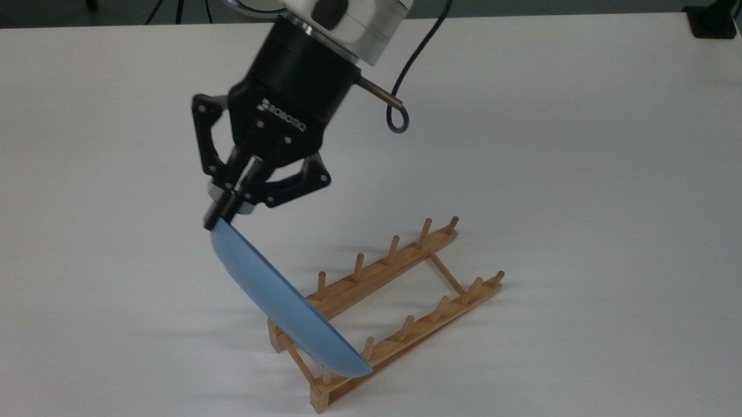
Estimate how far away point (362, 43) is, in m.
0.46
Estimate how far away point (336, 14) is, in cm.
43.2
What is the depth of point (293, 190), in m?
0.53
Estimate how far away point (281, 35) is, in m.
0.47
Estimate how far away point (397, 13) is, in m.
0.47
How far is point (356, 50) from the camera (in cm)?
48.2
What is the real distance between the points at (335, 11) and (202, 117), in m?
0.13
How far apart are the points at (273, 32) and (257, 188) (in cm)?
12.1
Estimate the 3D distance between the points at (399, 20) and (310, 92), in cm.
8.5
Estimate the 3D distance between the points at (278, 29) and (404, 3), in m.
0.09
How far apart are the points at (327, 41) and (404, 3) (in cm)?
6.2
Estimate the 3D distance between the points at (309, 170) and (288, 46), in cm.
10.1
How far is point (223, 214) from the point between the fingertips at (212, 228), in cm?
1.5
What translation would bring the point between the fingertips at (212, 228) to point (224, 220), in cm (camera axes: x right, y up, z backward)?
1.1, 0.6, 1.0
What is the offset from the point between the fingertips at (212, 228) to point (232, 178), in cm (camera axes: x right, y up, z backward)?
2.0, 3.8, 2.8
